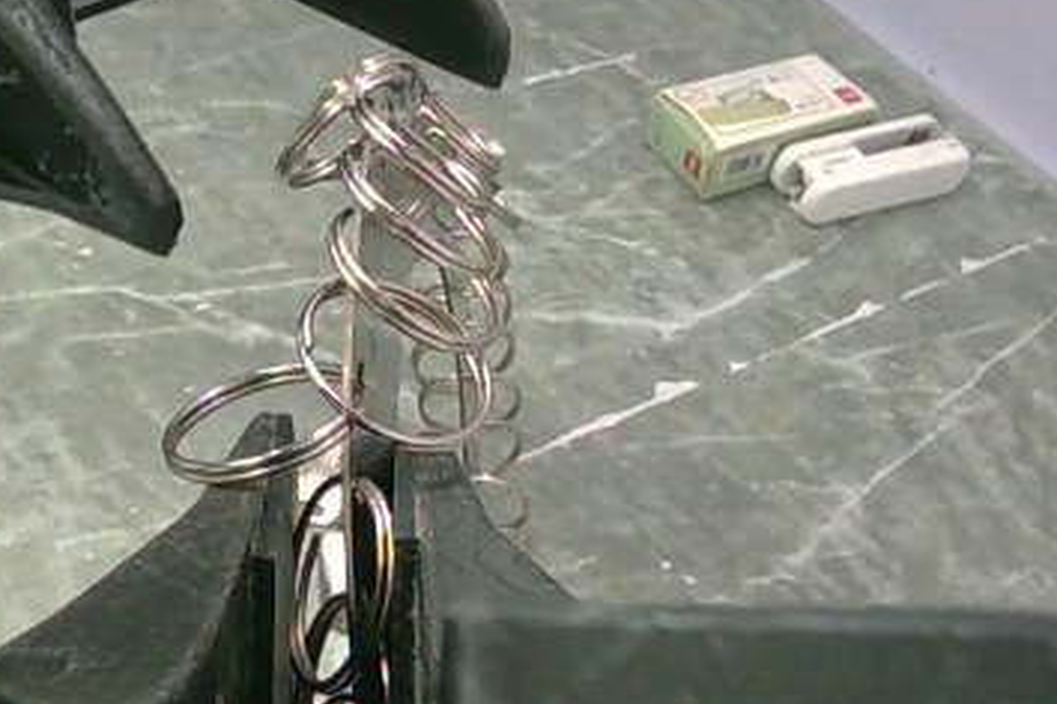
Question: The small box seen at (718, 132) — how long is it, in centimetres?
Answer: 11.9 cm

